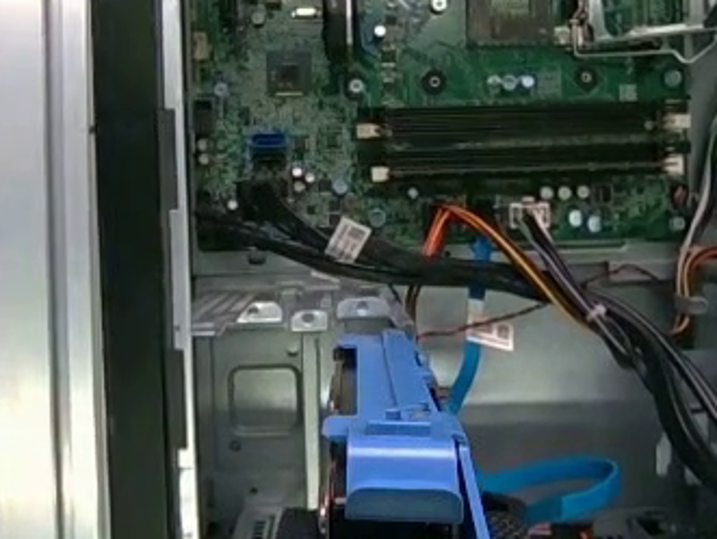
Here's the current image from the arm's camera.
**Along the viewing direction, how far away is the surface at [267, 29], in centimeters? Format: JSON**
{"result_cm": 41.5}

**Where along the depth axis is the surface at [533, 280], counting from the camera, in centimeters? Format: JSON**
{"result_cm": 37.3}

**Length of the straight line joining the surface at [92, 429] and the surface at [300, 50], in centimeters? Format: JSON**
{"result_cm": 22.0}

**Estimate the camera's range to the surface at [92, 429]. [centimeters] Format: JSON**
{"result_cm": 44.4}

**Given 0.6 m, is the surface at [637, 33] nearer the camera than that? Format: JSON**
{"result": true}

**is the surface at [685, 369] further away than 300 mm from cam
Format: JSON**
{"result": true}

